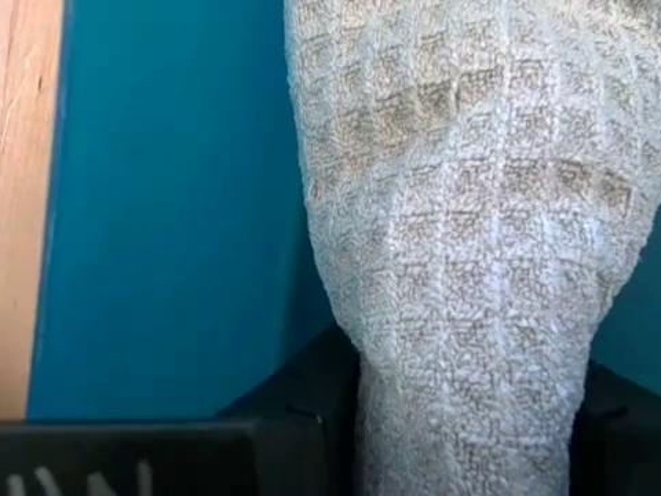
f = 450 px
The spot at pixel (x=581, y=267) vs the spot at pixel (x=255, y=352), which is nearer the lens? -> the spot at pixel (x=581, y=267)
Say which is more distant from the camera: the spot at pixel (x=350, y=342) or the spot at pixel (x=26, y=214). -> the spot at pixel (x=26, y=214)
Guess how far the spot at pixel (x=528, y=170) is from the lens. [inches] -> 2.5 inches
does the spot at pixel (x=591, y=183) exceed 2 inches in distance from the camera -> yes
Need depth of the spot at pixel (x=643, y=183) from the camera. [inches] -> 2.7 inches
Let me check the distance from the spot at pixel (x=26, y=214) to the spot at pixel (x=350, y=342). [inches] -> 4.6 inches
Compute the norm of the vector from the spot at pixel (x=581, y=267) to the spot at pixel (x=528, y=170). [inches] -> 0.7 inches
